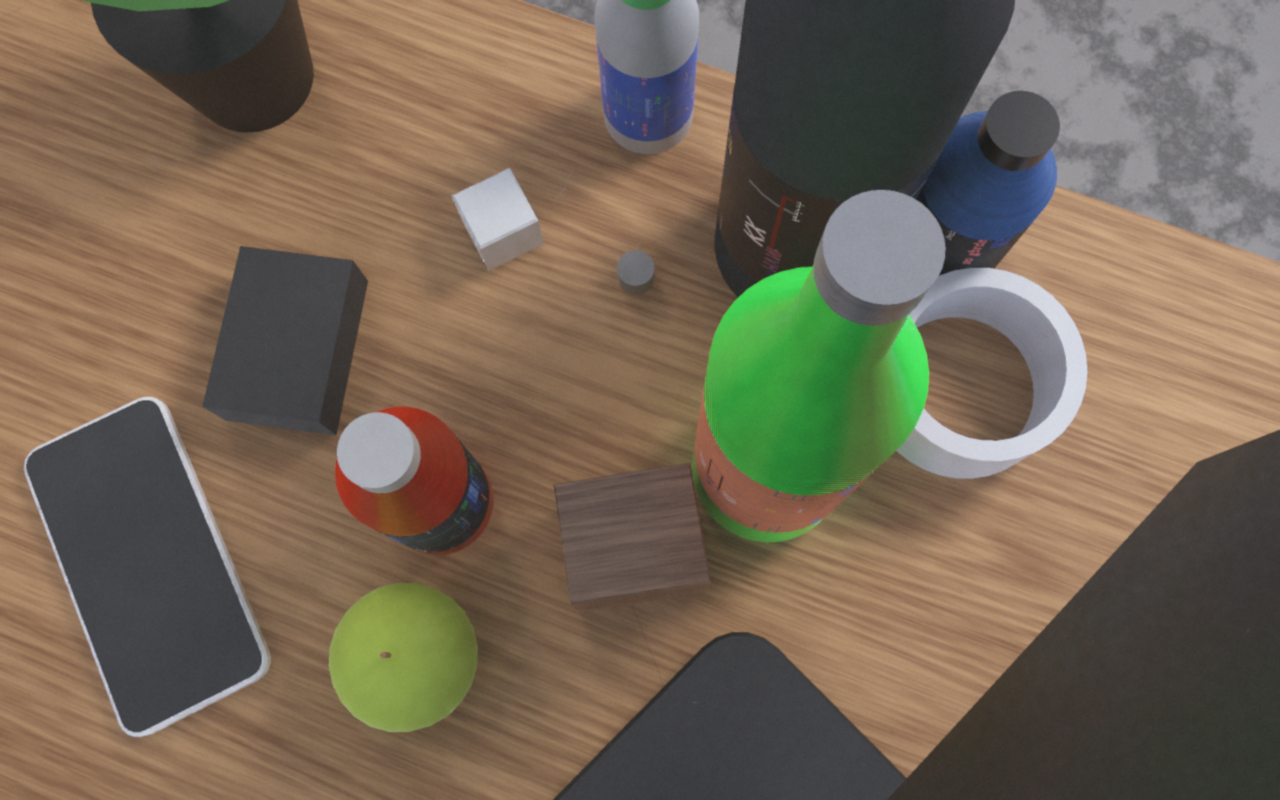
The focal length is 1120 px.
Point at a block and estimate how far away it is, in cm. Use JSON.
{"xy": [631, 538], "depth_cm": 49.3}
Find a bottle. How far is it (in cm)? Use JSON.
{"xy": [413, 480], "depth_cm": 45.0}
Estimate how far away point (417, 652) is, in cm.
48.8
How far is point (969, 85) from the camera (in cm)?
37.1
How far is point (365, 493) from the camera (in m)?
0.452
